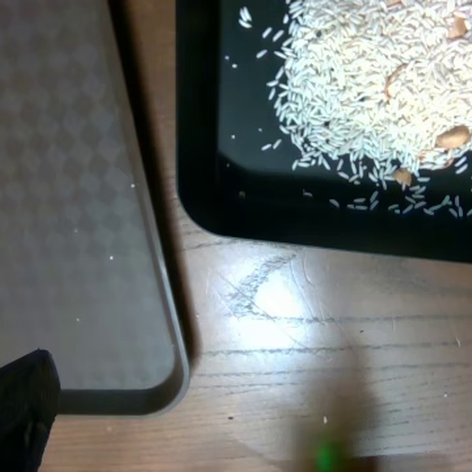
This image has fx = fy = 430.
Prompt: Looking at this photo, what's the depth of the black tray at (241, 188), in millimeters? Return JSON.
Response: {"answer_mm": 247}

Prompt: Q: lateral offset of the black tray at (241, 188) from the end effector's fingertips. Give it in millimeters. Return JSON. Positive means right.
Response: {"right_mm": -13}

